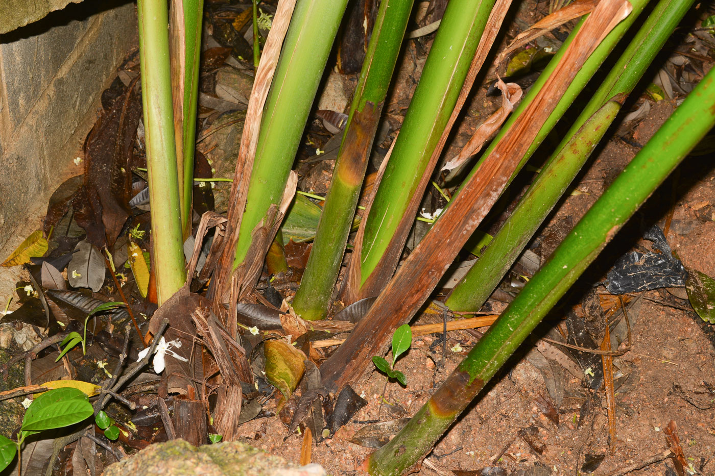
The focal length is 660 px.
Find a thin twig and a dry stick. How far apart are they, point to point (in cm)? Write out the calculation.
Thin twig: pixel (123, 299), depth: about 56.2 cm
Dry stick: pixel (609, 388), depth: about 55.8 cm
Gap in the image plane: about 41.6 cm
Depth gap = 56.2 - 55.8 = 0.4 cm
Straight-line distance = sqrt(gap in the image plane^2 + depth gap^2) = sqrt(41.6^2 + 0.4^2) = 41.6 cm
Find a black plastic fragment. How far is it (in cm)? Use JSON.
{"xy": [646, 268], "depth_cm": 62.7}
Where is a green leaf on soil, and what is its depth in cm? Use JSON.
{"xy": [57, 409], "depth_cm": 43.9}
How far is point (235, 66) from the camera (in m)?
0.750
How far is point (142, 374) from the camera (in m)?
0.516
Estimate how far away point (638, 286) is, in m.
0.618
